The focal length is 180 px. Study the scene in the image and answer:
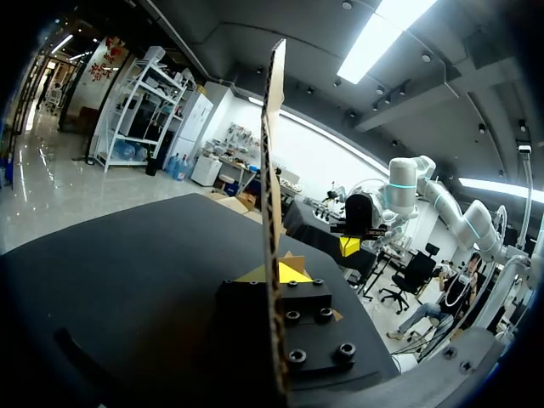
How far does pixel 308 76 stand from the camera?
135.83 inches

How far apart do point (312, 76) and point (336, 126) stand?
5.007ft

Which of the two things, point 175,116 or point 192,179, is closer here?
point 175,116

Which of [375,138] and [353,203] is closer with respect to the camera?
[353,203]

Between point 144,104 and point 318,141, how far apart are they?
174.88 inches

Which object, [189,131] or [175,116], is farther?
[189,131]

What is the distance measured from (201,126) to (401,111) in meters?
4.433

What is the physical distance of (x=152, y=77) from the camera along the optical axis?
1926 millimetres

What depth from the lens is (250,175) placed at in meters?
4.544

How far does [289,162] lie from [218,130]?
228.1cm

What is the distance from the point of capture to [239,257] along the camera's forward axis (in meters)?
0.422

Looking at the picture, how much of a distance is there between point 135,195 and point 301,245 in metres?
2.242

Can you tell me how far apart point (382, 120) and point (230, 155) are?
12.898 ft

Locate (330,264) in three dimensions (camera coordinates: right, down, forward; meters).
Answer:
(0.222, 0.257, 0.650)

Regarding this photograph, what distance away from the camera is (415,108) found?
190.6 centimetres

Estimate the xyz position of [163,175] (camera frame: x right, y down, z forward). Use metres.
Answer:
(-2.216, -0.481, 3.116)

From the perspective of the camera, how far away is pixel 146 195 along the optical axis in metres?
2.015

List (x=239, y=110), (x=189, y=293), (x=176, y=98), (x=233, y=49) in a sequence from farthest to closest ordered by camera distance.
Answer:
(x=239, y=110) → (x=233, y=49) → (x=176, y=98) → (x=189, y=293)

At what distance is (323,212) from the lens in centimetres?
181.9

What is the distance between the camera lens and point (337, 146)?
4.950 meters

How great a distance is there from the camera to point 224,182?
394.4 centimetres

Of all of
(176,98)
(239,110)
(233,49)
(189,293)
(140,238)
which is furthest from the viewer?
(239,110)

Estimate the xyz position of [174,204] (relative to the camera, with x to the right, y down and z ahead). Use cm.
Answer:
(-31.6, 1.6, 51.2)
